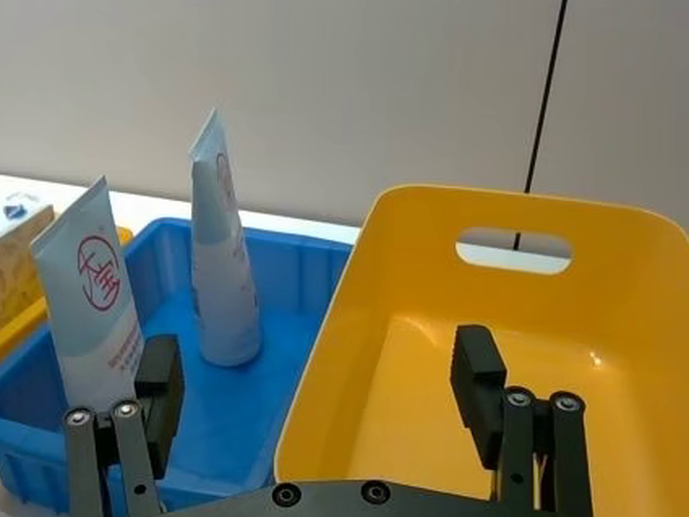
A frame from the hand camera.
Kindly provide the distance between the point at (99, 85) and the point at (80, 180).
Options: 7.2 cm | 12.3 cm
12.3 cm
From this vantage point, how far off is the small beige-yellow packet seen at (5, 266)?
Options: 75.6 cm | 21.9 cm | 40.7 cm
40.7 cm
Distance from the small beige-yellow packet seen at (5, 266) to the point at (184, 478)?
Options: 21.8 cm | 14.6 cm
21.8 cm
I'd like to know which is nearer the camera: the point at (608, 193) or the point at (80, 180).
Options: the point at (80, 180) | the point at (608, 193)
the point at (608, 193)
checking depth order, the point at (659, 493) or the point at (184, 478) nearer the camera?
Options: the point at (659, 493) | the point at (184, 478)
the point at (184, 478)
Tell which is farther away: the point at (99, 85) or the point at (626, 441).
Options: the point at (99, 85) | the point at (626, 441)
the point at (99, 85)
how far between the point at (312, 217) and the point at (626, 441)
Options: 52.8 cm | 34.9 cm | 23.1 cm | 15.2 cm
34.9 cm
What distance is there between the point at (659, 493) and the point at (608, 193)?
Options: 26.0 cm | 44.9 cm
26.0 cm
